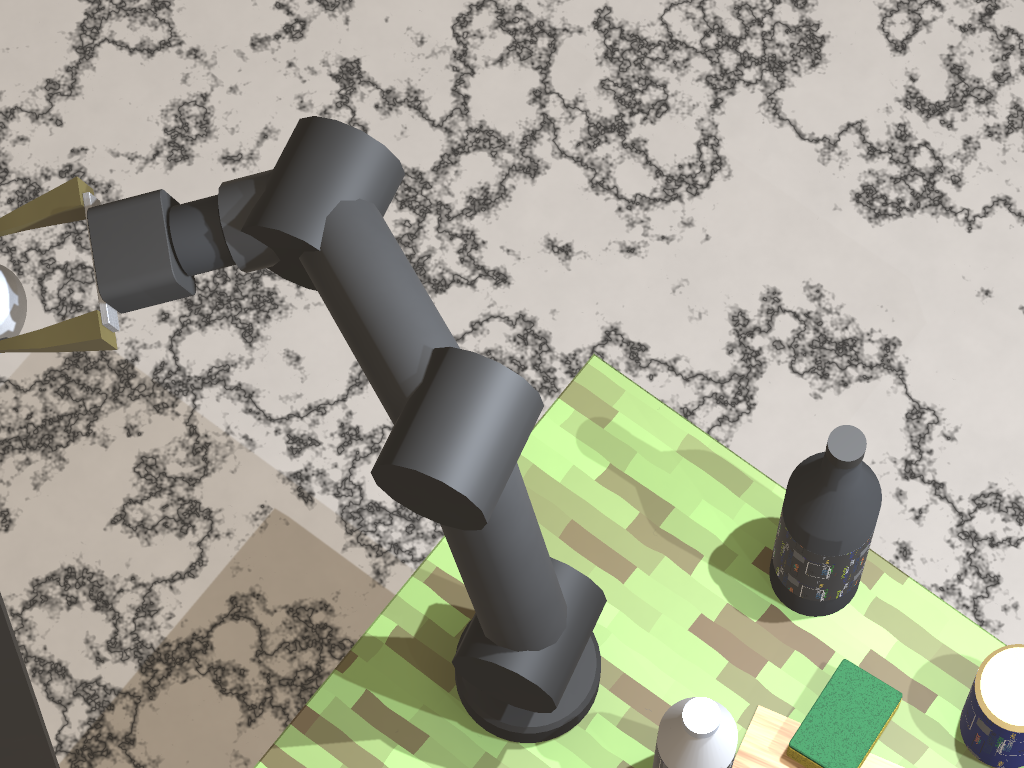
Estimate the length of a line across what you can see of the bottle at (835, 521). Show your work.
Real size ≈ 7.5 cm
Endpoints: (782, 507), (873, 532)
Size in the image = sqrt((873 - 782)^2 + (532 - 507)^2) = 94 px
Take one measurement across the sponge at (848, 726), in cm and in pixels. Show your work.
Real size ≈ 5.8 cm
Endpoints: (814, 705), (874, 743)
Size in the image = sqrt((874 - 814)^2 + (743 - 705)^2) = 71 px
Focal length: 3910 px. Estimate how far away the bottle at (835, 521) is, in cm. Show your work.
Distance from the camera = focal length * real size / size in the image = 3910 * 7.5 / 94 = 312.0 cm
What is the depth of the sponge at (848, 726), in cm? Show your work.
Distance from the camera = focal length * real size / size in the image = 3910 * 5.8 / 71 = 319.4 cm
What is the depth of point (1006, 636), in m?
4.234
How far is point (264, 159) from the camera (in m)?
4.440
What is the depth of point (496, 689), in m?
3.125
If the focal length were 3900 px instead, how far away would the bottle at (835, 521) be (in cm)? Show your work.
Distance from the camera = focal length * real size / size in the image = 3900 * 7.5 / 94 = 311.2 cm
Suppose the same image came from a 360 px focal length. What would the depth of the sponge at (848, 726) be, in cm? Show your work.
Distance from the camera = focal length * real size / size in the image = 360 * 5.8 / 71 = 29.4 cm
